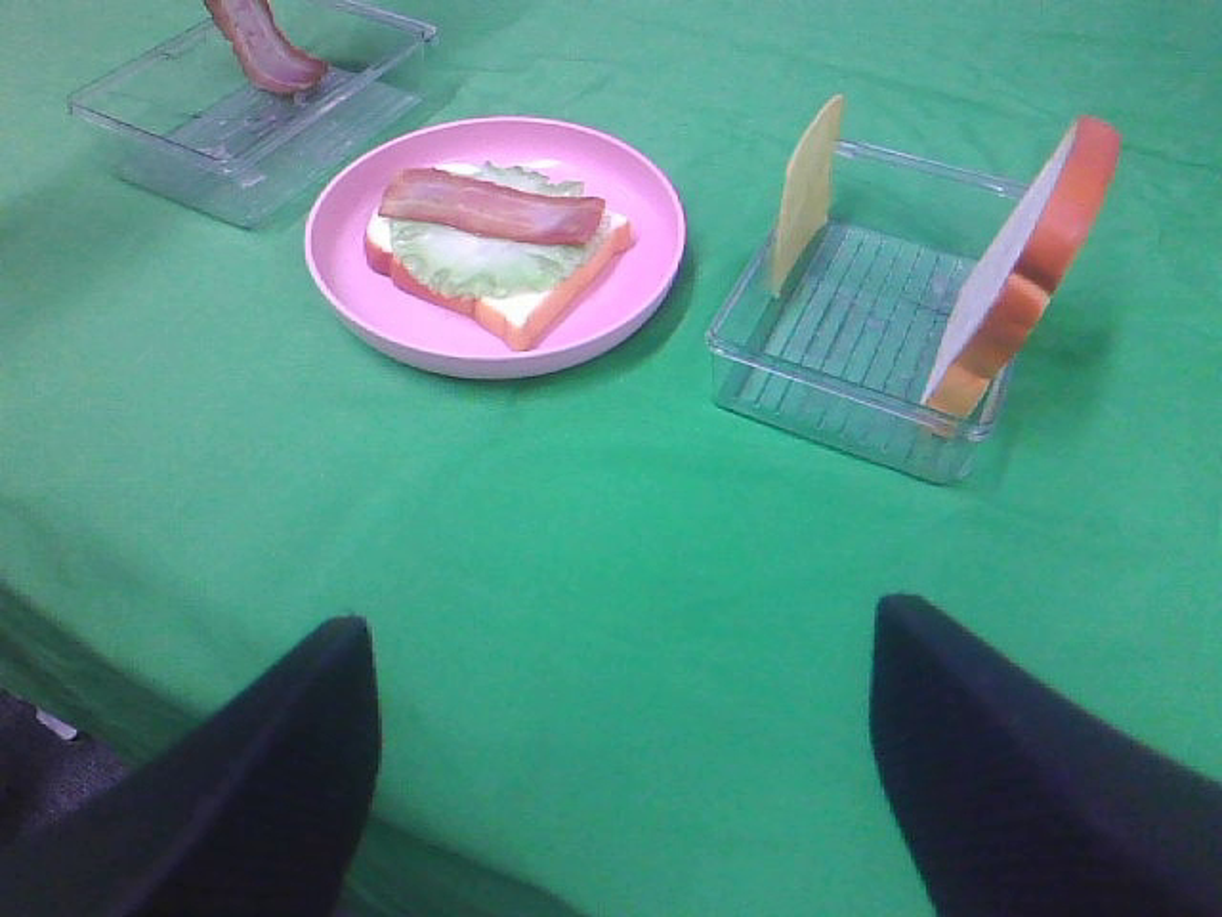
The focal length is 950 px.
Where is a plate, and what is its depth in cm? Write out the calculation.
Pixel: (417, 333)
Endpoints: (306, 247), (682, 247)
Size in the image = 682 - 306 = 376 px
True size ~ 20.1 cm
Distance from the camera = focal length * true size / size in the image = 950 * 20.1 / 376 = 50.8 cm
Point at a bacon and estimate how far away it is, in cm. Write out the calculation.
Pixel: (430, 195)
Endpoints: (386, 189), (597, 226)
Size in the image = sqrt((597 - 386)**2 + (226 - 189)**2) = 214 px
True size ~ 12.0 cm
Distance from the camera = focal length * true size / size in the image = 950 * 12.0 / 214 = 53.3 cm
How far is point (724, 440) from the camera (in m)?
0.458
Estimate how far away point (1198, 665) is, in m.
0.384
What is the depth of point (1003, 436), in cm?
46.2
